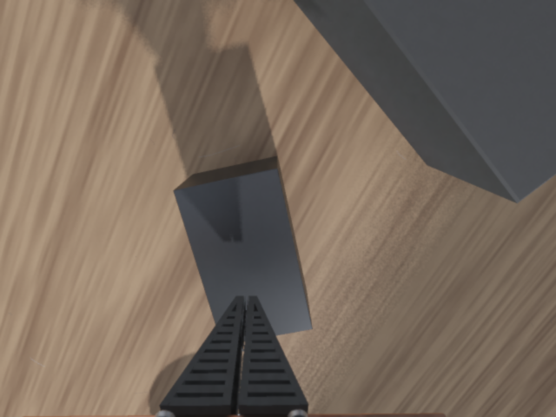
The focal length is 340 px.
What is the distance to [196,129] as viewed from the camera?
0.17 metres

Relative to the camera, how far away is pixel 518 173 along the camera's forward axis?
0.11m

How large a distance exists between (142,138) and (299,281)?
0.353 feet

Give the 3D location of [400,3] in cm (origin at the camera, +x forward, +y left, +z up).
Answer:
(9.4, -3.4, 5.6)

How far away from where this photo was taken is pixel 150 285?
20.2 centimetres

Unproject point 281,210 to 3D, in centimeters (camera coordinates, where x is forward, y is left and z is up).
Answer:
(15.0, -0.1, -0.1)

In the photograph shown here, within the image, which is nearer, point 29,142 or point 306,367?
point 29,142

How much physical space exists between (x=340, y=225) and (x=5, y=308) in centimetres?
20.6

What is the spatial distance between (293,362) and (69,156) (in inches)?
6.97

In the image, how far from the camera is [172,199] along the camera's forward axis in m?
0.19

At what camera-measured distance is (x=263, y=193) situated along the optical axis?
148 mm

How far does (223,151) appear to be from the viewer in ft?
0.59

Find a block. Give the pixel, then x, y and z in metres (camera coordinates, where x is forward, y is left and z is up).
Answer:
(246, 241), at (0.154, 0.014, -0.015)

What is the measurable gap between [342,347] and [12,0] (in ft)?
0.82

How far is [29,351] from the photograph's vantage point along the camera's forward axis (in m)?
0.22

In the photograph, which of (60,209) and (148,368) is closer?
(60,209)

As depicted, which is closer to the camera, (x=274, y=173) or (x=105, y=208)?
(x=274, y=173)

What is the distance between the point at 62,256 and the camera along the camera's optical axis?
0.20 m
